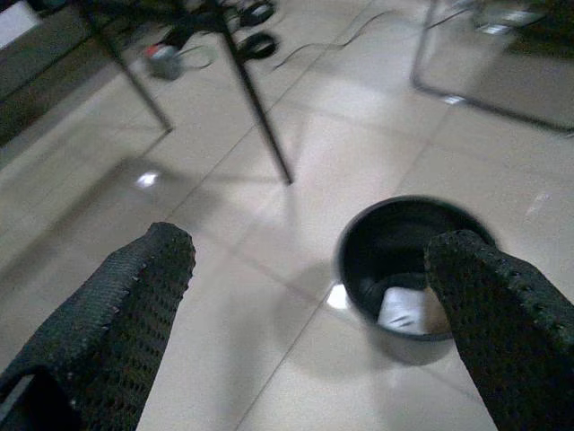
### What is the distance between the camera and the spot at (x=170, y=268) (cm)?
The camera is 8.5 centimetres from the spot at (x=170, y=268).

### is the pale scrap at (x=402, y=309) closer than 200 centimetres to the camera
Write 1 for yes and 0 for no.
1

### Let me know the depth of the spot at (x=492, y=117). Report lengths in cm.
That's 95.8 centimetres.

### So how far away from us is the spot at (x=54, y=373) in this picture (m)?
Looks like 0.051 metres.

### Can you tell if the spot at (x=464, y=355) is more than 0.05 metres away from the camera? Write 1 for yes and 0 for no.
1

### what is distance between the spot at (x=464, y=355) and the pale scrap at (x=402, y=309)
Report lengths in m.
I'd say 0.709 metres.

